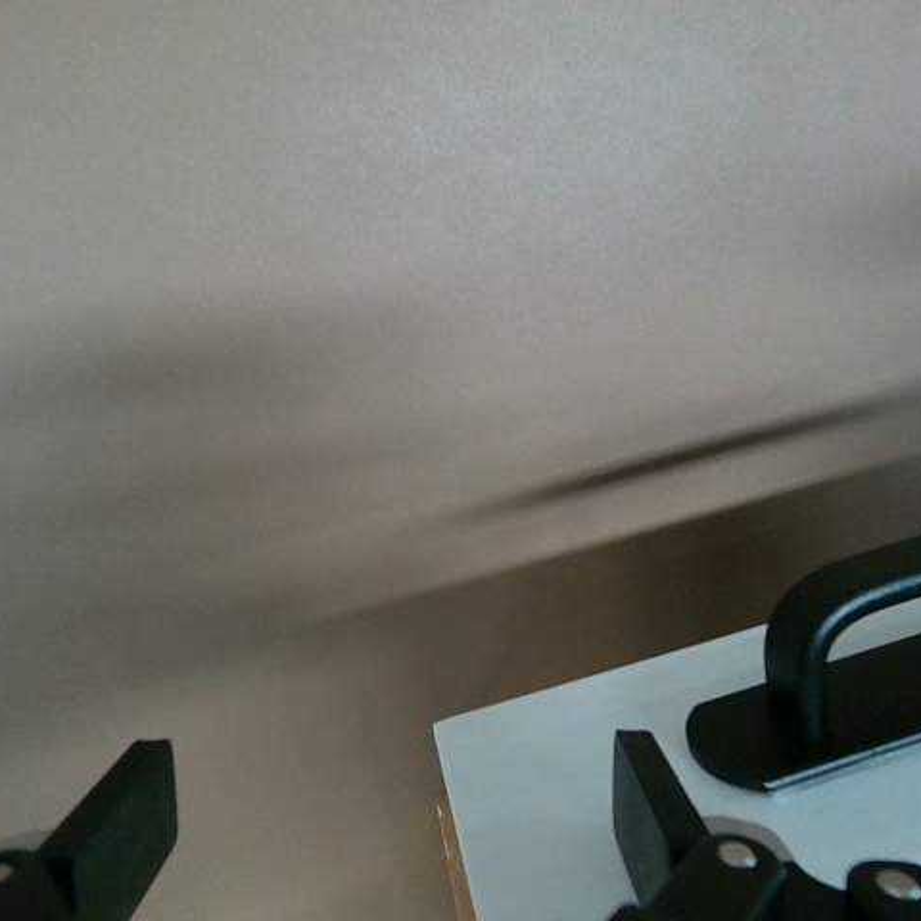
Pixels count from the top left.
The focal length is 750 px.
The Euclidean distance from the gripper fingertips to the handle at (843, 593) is 0.106 m.
